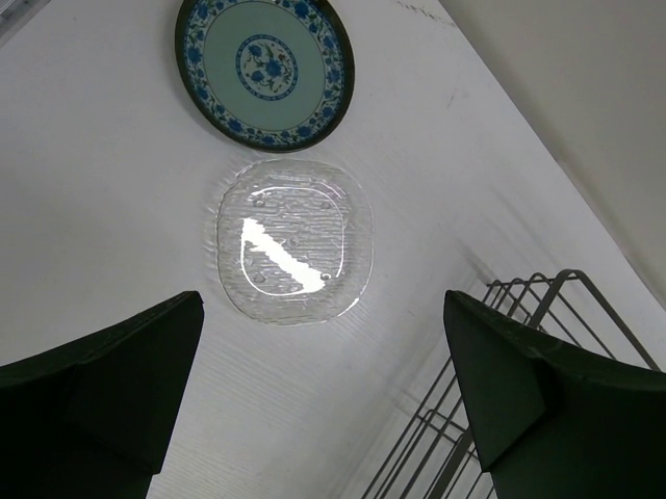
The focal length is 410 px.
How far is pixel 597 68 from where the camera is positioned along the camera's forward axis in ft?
1.268

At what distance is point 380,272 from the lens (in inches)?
16.10

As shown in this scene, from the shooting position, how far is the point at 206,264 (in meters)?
0.335

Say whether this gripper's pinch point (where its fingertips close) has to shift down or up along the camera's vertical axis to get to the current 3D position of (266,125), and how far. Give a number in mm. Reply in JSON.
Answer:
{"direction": "up", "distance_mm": 126}

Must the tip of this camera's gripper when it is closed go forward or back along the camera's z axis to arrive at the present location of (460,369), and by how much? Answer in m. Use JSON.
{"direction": "back", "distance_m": 0.023}

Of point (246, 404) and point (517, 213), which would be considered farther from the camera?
point (517, 213)

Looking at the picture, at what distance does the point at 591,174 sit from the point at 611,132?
0.258 feet

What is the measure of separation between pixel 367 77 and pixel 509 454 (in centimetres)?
36.5

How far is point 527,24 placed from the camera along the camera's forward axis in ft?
1.280

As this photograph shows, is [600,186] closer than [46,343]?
No

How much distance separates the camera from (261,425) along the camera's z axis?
36.6cm

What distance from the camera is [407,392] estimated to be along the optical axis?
435mm

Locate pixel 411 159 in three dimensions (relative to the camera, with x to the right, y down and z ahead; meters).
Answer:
(0.077, -0.098, 0.415)

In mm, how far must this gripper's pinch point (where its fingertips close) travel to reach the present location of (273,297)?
220

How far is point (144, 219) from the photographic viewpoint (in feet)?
1.024

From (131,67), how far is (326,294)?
24.3 cm

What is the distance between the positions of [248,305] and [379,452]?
216mm

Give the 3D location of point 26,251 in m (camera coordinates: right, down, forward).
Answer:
(-0.216, -0.003, 0.282)

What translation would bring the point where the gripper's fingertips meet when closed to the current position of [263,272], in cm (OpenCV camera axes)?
(-5.7, -0.1, 20.7)

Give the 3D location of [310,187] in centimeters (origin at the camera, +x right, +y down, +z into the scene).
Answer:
(-2.3, -6.1, 37.0)

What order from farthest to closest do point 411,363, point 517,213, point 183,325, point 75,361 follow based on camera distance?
point 517,213 → point 411,363 → point 183,325 → point 75,361

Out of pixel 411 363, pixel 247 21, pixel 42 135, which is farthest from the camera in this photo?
pixel 411 363

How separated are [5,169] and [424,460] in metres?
0.467

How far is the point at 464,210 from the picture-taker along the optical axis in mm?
451

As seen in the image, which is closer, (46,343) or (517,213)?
(46,343)

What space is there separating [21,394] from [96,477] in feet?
0.102

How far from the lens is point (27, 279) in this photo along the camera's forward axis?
11.14 inches
